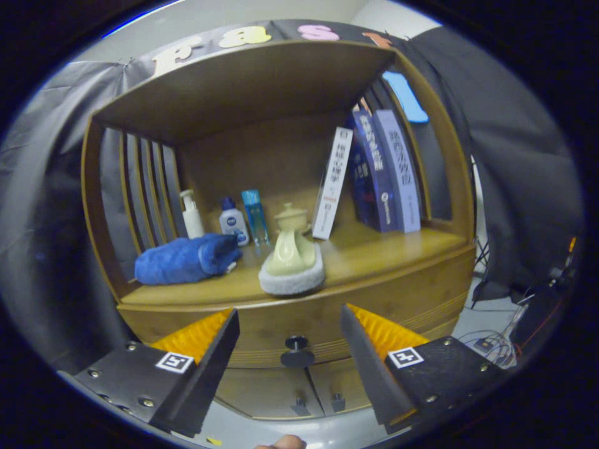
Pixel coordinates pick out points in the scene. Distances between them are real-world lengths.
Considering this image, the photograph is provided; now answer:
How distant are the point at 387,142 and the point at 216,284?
0.372 metres

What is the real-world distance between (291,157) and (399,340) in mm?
531

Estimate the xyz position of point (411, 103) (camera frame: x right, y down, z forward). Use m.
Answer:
(0.466, -0.574, 0.598)

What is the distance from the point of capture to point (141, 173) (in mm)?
337

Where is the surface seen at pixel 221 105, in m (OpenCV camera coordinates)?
(-0.166, -0.307, 0.354)

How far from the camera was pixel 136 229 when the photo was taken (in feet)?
0.983

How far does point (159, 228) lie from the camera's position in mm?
377

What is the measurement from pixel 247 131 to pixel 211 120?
0.393ft

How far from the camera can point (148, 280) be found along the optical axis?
25.8 cm

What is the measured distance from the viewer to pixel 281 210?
54.5 cm

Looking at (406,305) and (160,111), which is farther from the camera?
(160,111)

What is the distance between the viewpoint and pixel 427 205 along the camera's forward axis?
309mm

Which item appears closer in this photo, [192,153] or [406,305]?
[406,305]

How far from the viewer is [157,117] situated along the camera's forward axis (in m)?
0.299

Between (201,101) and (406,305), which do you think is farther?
(201,101)

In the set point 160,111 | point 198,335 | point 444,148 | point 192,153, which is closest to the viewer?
point 198,335

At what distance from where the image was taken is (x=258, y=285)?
0.232 meters

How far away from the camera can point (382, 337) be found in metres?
0.092

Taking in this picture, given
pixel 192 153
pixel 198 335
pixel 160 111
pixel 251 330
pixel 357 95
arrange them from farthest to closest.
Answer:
pixel 192 153, pixel 357 95, pixel 160 111, pixel 251 330, pixel 198 335

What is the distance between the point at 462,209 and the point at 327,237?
0.251 m

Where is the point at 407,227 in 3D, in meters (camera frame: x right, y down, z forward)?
(0.189, 0.005, 0.321)

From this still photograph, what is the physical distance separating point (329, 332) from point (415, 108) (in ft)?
2.989

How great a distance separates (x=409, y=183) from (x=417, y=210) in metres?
0.055
